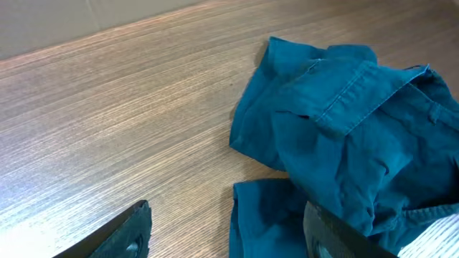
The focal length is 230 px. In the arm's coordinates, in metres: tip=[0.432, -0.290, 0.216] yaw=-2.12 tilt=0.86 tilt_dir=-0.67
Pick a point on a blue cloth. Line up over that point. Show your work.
Blue cloth: pixel (341, 113)
Where the gripper would land: (204, 220)
Error right in the image ≈ 0.139 m
Error up in the image ≈ 0.110 m
Image right, in the arm's axes = (cos(yaw), sin(yaw)) = (cos(-2.12), sin(-2.12)) = (-0.522, -0.853)
Image up, in the arm's axes = (-sin(yaw), cos(yaw)) = (0.853, -0.522)
Move = error right × image right + error up × image up = 0.139 × (-0.522, -0.853) + 0.110 × (0.853, -0.522) = (0.021, -0.176) m
Goal = tip + move = (0.432, -0.290) + (0.021, -0.176) = (0.453, -0.466) m
Distance to move = √(0.021² + (-0.176)²) = 0.177 m
Lined up already (within 0.02 m)? 0.177 ≥ 0.02, so no
